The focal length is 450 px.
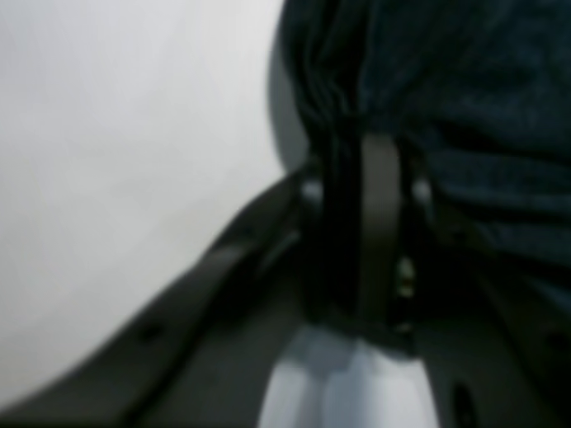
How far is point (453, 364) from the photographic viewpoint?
0.077m

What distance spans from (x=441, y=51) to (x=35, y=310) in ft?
0.374

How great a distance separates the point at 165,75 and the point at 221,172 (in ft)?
0.084

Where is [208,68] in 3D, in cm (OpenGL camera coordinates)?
(-1.8, 3.4, -10.8)

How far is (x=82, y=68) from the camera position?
106mm

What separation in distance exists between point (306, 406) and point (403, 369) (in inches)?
1.01

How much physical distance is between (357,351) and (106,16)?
0.098 m

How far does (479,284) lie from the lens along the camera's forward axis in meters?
0.068

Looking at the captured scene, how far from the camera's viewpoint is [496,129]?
0.373ft

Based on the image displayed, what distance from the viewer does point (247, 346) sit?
0.078 m

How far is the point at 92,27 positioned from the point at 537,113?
0.113 meters

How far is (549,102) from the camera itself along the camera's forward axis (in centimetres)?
11.4

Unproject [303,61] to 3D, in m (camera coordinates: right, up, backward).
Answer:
(0.005, 0.037, -0.108)

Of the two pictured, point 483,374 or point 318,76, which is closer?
point 483,374

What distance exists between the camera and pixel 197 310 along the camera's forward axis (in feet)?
0.224

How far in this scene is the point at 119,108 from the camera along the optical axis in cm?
10.6

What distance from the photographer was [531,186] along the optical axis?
0.373 feet

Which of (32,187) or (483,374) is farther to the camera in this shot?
(32,187)

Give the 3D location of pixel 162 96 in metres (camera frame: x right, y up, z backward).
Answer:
(-0.027, 0.027, -0.107)

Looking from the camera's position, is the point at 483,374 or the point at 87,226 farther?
the point at 87,226
